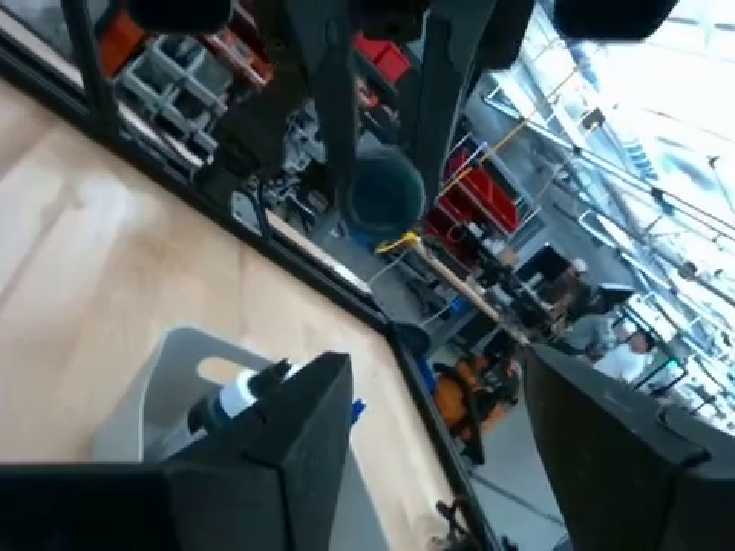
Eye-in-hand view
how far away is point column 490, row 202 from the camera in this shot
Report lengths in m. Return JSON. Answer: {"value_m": 4.790}
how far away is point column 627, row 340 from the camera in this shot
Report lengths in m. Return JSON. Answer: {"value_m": 4.552}
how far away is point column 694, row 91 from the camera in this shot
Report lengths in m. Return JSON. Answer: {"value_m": 4.113}
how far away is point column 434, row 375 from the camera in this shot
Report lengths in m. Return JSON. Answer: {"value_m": 3.056}
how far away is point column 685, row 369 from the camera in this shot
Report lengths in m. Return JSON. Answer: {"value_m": 4.476}
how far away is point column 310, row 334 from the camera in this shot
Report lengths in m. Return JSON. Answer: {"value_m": 0.621}
